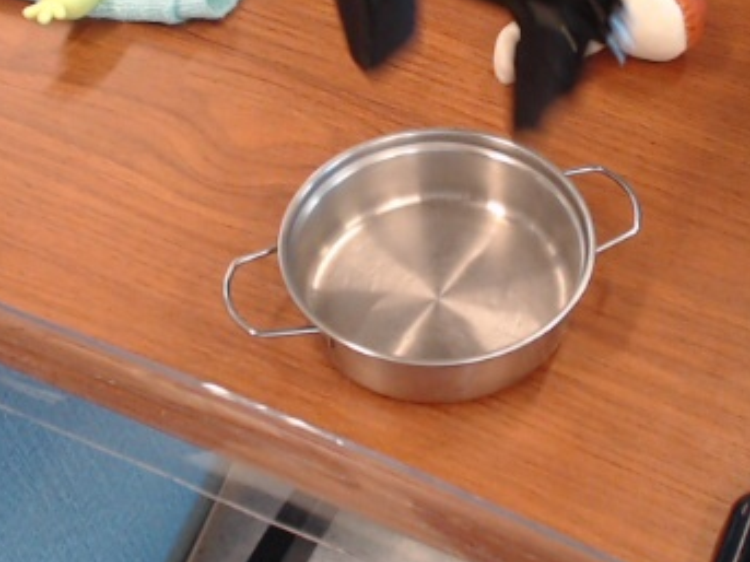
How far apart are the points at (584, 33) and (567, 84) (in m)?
0.036
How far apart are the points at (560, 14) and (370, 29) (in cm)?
7.1
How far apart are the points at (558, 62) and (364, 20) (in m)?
0.067
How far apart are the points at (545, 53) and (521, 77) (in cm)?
1.4
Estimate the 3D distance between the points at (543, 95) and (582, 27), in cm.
2.3
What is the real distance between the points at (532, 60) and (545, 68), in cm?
0.4
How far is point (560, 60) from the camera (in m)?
0.365
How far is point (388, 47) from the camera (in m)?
0.416
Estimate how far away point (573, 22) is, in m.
0.362
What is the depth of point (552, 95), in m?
0.376
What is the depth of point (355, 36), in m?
0.405
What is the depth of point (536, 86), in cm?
37.4
